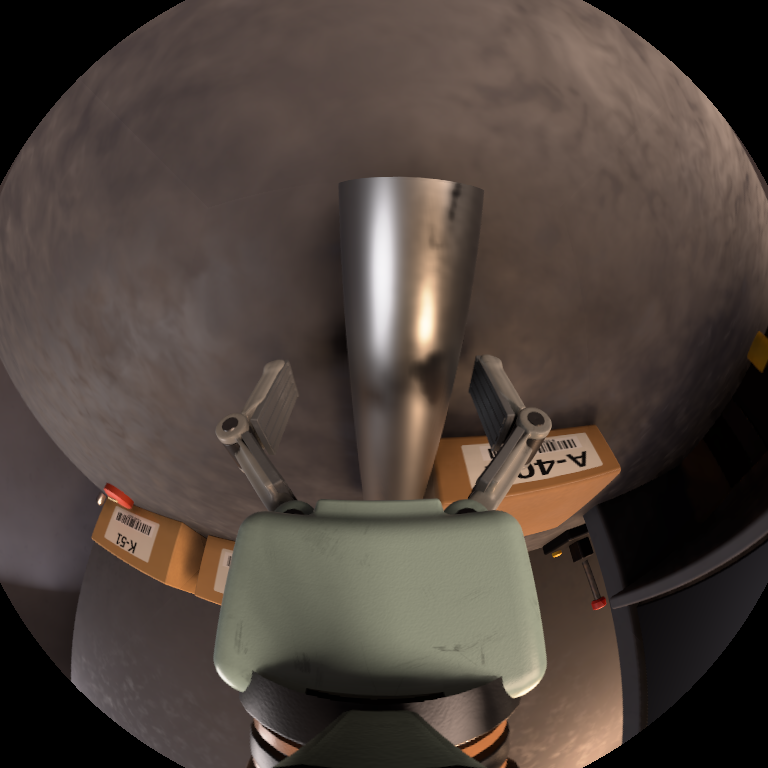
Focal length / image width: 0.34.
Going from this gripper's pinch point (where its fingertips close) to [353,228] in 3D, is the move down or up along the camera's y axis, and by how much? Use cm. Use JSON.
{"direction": "up", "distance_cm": 4.2}

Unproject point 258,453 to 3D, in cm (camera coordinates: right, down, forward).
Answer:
(-4.4, 2.5, 8.3)

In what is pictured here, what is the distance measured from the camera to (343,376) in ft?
0.512

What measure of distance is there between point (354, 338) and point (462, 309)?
0.132 feet

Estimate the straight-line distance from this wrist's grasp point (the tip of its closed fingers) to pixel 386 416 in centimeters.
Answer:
3.3

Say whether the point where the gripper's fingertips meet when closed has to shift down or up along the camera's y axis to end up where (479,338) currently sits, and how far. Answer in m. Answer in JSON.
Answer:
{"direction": "up", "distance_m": 0.021}

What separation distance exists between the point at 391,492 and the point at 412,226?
143 mm

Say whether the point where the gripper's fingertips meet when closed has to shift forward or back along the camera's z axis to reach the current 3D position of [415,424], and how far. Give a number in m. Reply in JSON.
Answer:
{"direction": "back", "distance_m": 0.025}

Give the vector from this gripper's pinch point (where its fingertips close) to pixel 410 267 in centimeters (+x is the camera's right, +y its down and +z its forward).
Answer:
(0.8, -2.8, -6.8)

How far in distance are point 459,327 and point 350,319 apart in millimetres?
39

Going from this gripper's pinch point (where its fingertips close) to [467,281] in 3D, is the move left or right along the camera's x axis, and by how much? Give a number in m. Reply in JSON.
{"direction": "right", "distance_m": 0.028}

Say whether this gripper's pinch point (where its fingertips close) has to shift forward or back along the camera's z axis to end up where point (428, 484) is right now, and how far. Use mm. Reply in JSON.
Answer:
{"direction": "forward", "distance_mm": 45}

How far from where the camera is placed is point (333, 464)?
218 millimetres

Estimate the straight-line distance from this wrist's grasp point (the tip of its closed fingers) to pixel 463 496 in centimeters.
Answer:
9.6

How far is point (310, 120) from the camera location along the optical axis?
0.219 ft

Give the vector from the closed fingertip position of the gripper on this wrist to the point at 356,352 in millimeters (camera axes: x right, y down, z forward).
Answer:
(-10, -7, -38)

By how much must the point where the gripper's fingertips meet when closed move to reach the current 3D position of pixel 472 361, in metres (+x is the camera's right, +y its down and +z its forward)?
(0.054, -0.009, 0.014)

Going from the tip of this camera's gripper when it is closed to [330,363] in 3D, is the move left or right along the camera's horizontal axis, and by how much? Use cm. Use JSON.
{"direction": "left", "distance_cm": 3.0}

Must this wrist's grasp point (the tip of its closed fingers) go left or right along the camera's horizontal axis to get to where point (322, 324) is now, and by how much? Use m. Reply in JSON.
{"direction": "left", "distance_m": 0.032}

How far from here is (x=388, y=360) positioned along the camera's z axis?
0.091 metres
